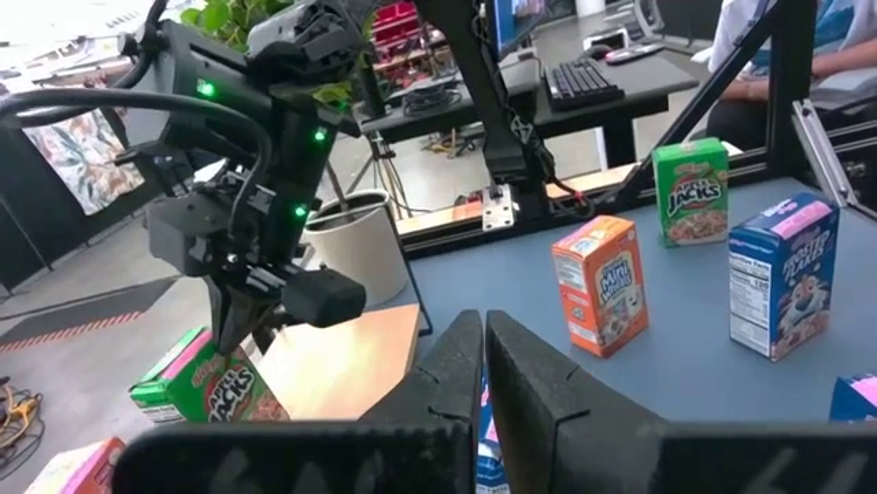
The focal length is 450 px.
**Whats the length of the green cereal box at pixel (689, 163)
a. 4.9 inches b. 3.0 inches**
a

**How much does the orange cereal box at pixel (598, 265) measure along its longest side?
a. 2.4 inches b. 5.2 inches**
b

**I need the length of the blue box at pixel (781, 242).
a. 1.4 inches b. 2.7 inches c. 5.3 inches**
c

**Before I do anything, I need to know how wide the orange cereal box at pixel (598, 265) is.
a. 5.5 inches b. 3.2 inches**
b

**I need the width of the blue box at pixel (781, 242).
a. 3.4 inches b. 7.2 inches**
a

**Depth check: which is nearer the camera, the white pot at pixel (358, 247) or the orange cereal box at pixel (598, 265)?
a. the white pot b. the orange cereal box**
b

